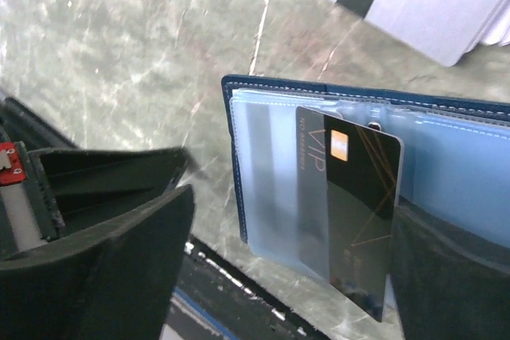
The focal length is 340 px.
Quick sanity check: is the black VIP card seen at 363,150 closer than 6 cm to the end effector tips? Write 1 for yes and 0 for no.
1
